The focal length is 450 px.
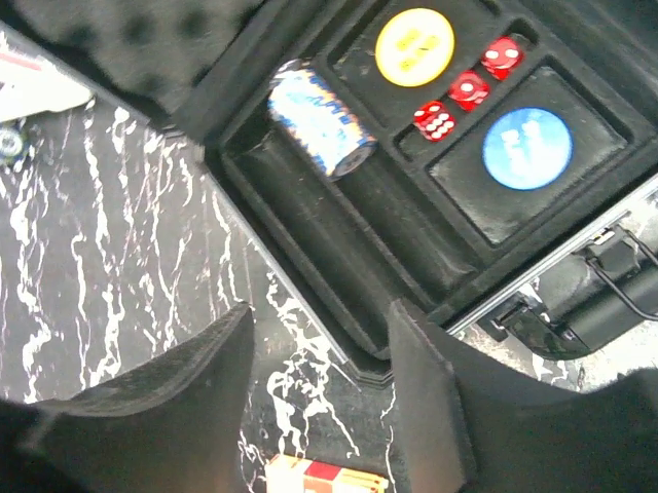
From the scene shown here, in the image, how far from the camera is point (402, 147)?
0.973ft

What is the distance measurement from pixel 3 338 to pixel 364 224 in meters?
0.47

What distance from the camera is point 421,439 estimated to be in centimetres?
9.4

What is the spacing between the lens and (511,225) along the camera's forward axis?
0.902ft

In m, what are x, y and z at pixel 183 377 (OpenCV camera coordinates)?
(-0.027, 0.024, 0.081)

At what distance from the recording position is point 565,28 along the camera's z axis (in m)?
0.25

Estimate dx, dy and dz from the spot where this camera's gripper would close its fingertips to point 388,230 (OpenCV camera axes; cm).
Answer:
(4.2, -3.1, 15.1)

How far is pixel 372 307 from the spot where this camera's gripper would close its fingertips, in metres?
0.17

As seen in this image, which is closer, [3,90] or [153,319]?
[153,319]

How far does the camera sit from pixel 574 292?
0.27 meters

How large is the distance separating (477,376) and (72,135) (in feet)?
1.55

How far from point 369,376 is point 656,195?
0.19 meters

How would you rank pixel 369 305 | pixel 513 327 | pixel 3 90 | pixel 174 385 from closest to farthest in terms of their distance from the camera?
pixel 174 385 → pixel 513 327 → pixel 369 305 → pixel 3 90

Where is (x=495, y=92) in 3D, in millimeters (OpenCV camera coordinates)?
(99, -92, 266)

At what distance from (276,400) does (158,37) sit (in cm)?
28.1

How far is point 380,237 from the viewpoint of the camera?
11.53 inches

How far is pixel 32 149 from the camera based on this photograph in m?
0.46

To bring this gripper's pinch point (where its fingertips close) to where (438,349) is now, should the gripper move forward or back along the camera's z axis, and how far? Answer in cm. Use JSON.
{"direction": "back", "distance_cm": 5.3}

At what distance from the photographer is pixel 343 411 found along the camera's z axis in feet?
1.11

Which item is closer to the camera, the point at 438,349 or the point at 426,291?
the point at 438,349

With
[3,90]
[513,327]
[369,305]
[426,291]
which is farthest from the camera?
[3,90]

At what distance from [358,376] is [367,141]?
0.482 feet

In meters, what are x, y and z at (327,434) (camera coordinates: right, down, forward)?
(-0.001, 0.148, 0.347)

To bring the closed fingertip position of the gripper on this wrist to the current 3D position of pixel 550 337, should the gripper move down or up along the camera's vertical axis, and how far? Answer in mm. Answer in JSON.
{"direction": "down", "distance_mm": 31}

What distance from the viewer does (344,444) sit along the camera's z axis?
34.2 centimetres

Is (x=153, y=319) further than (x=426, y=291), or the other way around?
(x=153, y=319)

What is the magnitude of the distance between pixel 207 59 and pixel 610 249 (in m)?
0.27
